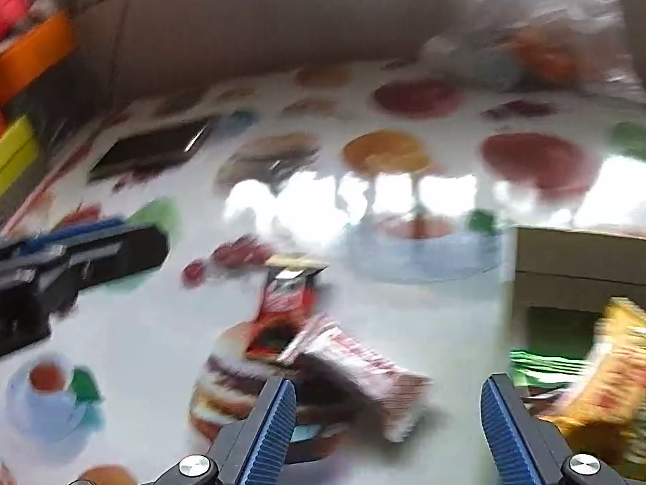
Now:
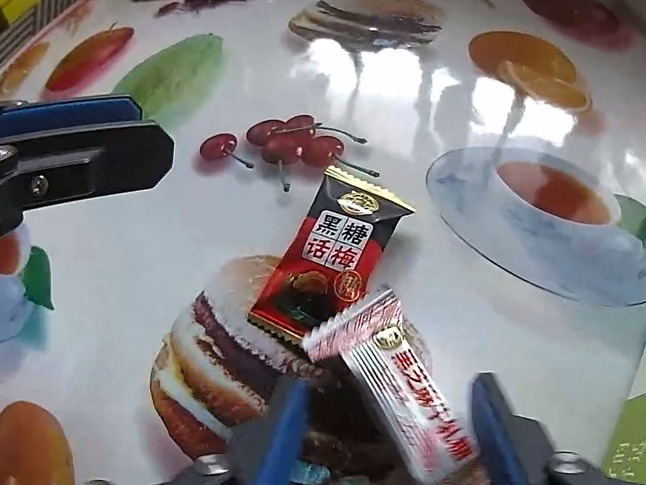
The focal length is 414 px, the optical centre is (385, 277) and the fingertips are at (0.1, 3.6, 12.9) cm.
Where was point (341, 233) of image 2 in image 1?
[287, 289]
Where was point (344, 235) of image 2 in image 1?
[289, 289]
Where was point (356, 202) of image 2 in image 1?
[291, 270]
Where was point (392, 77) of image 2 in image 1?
[297, 193]
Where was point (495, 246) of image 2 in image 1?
[384, 271]
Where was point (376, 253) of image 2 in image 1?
[311, 294]
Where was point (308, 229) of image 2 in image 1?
[265, 295]
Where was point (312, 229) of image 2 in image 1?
[268, 294]
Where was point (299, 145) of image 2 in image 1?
[248, 253]
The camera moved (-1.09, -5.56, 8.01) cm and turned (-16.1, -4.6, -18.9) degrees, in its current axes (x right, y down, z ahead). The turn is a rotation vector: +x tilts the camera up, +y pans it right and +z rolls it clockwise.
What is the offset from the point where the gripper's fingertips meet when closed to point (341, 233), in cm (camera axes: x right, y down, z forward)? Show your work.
Same point in image 1: (287, 289)
Lens distortion: small
Without the rotation = (287, 289) rotated by (16.1, 4.6, 18.9) degrees = (339, 145)
Shift in y = 145 - 233 = -88 px
Pixels from centre = 145 - 277 = -132 px
Depth = (focal length * move down - pixels from centre * move ahead) / shift = (414 * (-5.56) - (-132) * 8.01) / (-88) = (-2301.84 - (-1057.32)) / (-88) = -1244.52 / (-88) = 14.1 cm
Right of the camera = (x - centre x) * depth / focal length = (341 - 385) * 14.1 / 414 = -1.5 cm
Down from the camera = (y - centre y) * depth / focal length = (233 - 277) * 14.1 / 414 = -1.5 cm
From the fingertips = (right, down, depth) - fingertips = (-1.5, -1.5, 14.1) - (0.1, 3.6, 12.9) = (-1.6, -5.1, 1.2) cm
Would closing now pinch that exact spot? no
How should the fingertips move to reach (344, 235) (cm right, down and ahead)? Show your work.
Same point in image 1: (289, 289)
Lens distortion: small
Without the rotation = (289, 289) rotated by (16.1, 4.6, 18.9) degrees = (341, 146)
Shift in y = 146 - 235 = -89 px
Pixels from centre = 146 - 277 = -131 px
Depth = (focal length * move down - pixels from centre * move ahead) / shift = (414 * (-5.56) - (-131) * 8.01) / (-89) = (-2301.84 - (-1049.31)) / (-89) = -1252.53 / (-89) = 14.1 cm
Right of the camera = (x - centre x) * depth / focal length = (344 - 385) * 14.1 / 414 = -1.4 cm
Down from the camera = (y - centre y) * depth / focal length = (235 - 277) * 14.1 / 414 = -1.4 cm
From the fingertips = (right, down, depth) - fingertips = (-1.4, -1.4, 14.1) - (0.1, 3.6, 12.9) = (-1.5, -5.0, 1.2) cm
Would closing now pinch that exact spot? no
